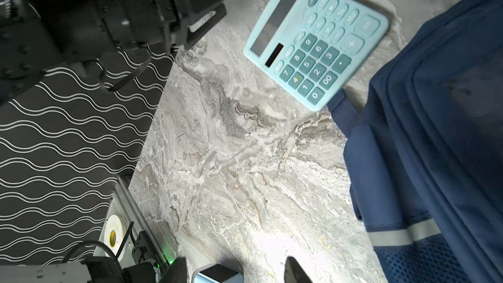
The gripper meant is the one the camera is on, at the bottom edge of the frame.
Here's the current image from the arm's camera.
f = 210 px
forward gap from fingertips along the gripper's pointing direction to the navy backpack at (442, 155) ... 7 cm
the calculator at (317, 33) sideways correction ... 11 cm right
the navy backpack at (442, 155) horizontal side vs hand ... right
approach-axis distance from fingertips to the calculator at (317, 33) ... 25 cm
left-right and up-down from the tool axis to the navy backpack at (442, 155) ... 15 cm right and 2 cm up
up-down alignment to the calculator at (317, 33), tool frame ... 10 cm up
